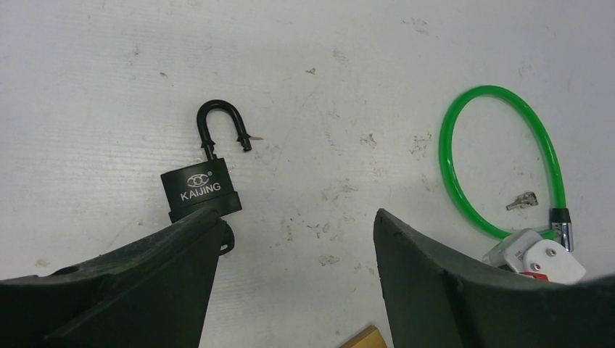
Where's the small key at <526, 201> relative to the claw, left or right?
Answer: Going by the photo, right.
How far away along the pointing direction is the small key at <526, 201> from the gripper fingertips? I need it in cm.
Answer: Approx. 16.0 cm.
